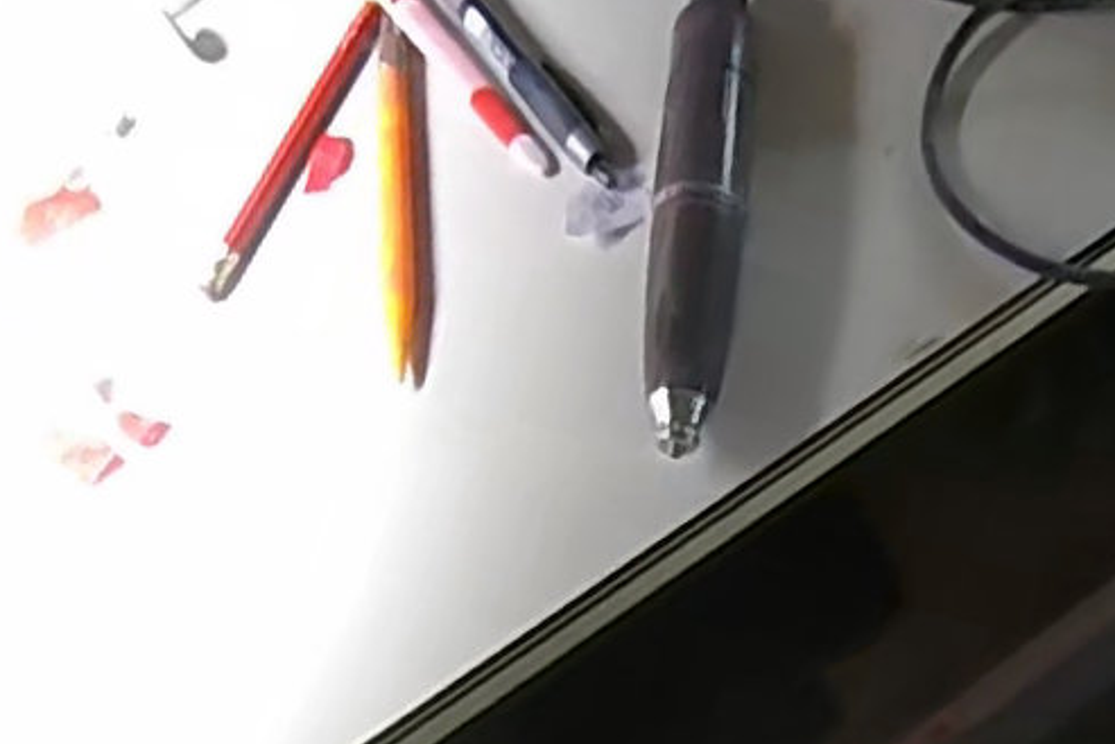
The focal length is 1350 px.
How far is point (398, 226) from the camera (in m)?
0.408
